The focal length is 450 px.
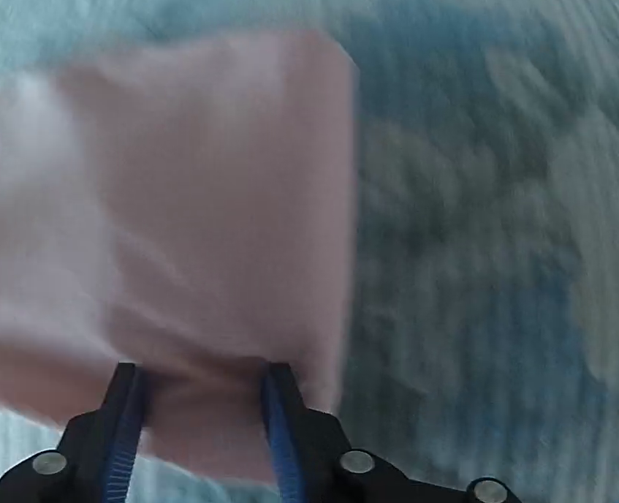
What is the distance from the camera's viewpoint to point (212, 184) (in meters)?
0.127

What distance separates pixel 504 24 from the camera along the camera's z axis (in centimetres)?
16.6

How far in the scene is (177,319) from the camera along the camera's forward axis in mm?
119

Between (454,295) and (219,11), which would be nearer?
(454,295)

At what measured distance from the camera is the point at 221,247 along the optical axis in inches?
4.84

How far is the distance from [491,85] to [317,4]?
3.23 inches

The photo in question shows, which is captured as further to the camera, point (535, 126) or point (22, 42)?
point (22, 42)

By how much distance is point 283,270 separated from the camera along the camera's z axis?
12.2 cm

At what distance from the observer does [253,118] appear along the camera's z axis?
0.131 m

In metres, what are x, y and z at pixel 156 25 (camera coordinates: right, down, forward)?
(-0.068, -0.110, 0.191)

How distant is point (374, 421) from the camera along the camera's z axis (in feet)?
0.443

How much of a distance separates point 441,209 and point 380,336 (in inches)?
1.84

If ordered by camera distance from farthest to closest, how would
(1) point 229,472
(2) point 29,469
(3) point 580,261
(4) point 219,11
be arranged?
(4) point 219,11, (3) point 580,261, (1) point 229,472, (2) point 29,469

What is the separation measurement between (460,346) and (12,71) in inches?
10.23

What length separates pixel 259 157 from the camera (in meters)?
0.128

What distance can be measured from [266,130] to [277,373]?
0.225ft

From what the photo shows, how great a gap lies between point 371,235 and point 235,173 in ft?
0.166

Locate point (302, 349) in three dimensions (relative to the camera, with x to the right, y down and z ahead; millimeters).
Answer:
(-1, 26, 119)

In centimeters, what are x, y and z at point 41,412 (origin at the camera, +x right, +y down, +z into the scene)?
(-8.2, 5.2, 11.8)

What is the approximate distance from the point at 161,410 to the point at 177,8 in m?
0.181

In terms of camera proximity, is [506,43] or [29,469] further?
[506,43]

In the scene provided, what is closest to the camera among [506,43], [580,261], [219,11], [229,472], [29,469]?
[29,469]

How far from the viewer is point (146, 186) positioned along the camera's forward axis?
128 millimetres
